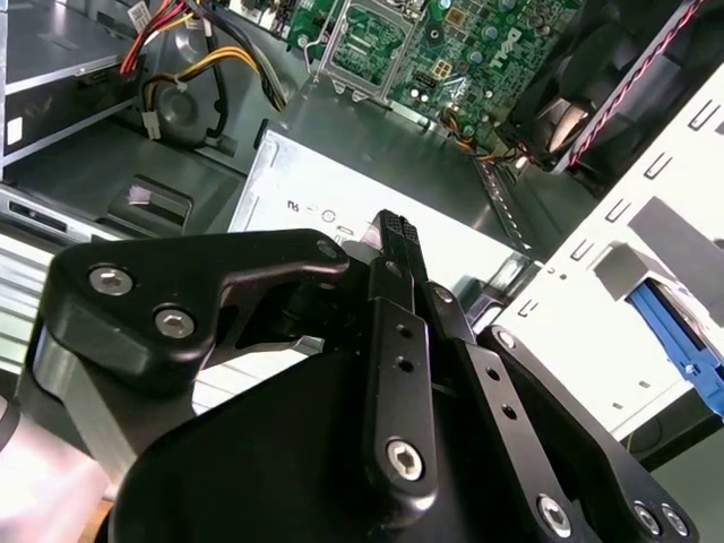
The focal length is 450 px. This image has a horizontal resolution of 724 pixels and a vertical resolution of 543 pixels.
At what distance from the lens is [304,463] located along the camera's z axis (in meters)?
0.066

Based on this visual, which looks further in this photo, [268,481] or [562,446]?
[562,446]

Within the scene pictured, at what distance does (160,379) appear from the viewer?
6.8 cm

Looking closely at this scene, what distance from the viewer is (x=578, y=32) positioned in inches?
9.07

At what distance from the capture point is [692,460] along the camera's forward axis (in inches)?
66.93

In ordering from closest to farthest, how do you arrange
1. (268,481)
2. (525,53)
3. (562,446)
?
(268,481) < (562,446) < (525,53)

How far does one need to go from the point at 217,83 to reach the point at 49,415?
295mm

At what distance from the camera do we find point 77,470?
0.394 m

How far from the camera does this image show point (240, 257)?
95 mm

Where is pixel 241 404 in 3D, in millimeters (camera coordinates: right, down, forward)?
(-19, 21, 71)

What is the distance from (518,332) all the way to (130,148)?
0.930 ft

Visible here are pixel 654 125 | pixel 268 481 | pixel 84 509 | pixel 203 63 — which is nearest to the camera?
pixel 268 481

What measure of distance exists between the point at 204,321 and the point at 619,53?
0.686 ft

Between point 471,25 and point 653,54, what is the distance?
0.157 meters

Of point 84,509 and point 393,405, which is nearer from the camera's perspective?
point 393,405

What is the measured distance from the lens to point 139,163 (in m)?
0.305

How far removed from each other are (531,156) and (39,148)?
0.851 feet

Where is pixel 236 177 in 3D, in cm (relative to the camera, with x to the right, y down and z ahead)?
(-9.9, -7.3, 35.6)

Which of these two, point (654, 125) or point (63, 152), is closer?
point (654, 125)

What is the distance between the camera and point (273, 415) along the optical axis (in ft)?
0.233

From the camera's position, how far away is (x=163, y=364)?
0.066 meters

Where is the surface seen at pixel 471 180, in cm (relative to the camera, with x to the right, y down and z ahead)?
(6.9, -5.5, 27.8)

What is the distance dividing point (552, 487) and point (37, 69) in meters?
0.274
